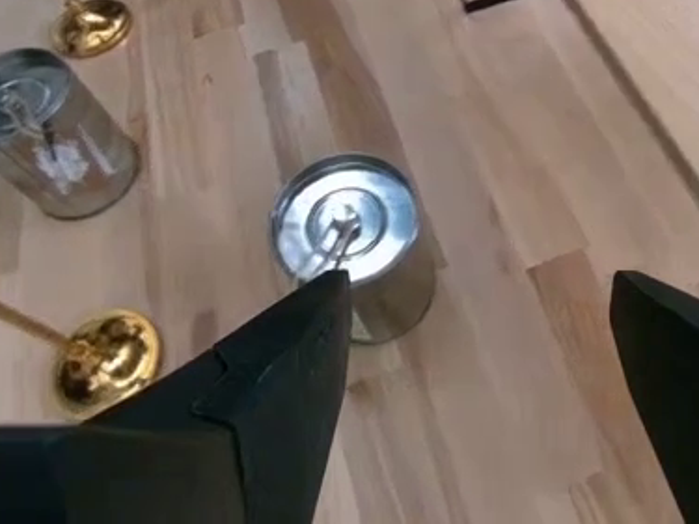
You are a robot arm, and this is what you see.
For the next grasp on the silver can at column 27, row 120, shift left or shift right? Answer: The silver can at column 27, row 120? left.
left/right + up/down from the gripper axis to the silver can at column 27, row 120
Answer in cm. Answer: Go 25.2 centimeters left and 2.8 centimeters down.
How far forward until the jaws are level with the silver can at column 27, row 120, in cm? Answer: Estimated 24.7 centimeters.
